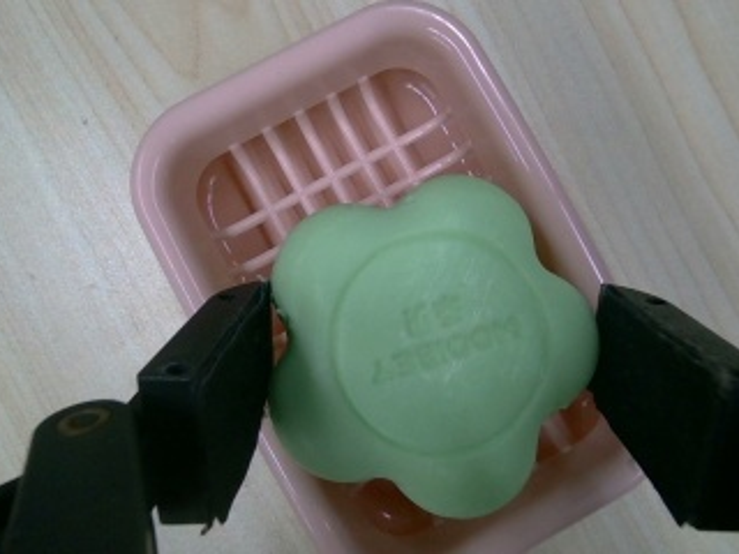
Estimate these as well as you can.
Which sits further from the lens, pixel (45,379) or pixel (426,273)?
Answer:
From the camera's viewpoint, the farther of pixel (426,273) and pixel (45,379) is pixel (45,379).
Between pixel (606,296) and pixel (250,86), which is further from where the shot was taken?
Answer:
Ranking pixel (250,86) and pixel (606,296) by depth, the farther comes out as pixel (250,86).
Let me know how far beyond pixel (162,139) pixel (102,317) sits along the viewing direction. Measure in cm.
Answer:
The distance from the camera to pixel (102,317) exceeds that to pixel (162,139) by 3.3 cm.
